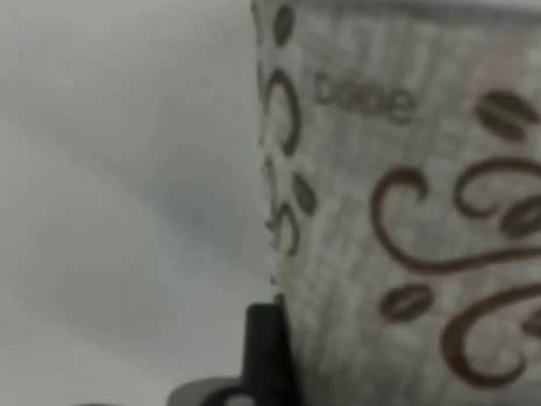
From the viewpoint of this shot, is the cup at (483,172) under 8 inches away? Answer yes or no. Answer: yes
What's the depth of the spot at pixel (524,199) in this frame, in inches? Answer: roughly 4.6 inches
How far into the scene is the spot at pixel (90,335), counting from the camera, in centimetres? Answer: roughly 24.8 centimetres
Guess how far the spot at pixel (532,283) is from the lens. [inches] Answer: roughly 4.8 inches
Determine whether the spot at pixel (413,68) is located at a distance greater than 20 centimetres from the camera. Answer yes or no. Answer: no
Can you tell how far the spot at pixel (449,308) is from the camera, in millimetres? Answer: roughly 126 millimetres
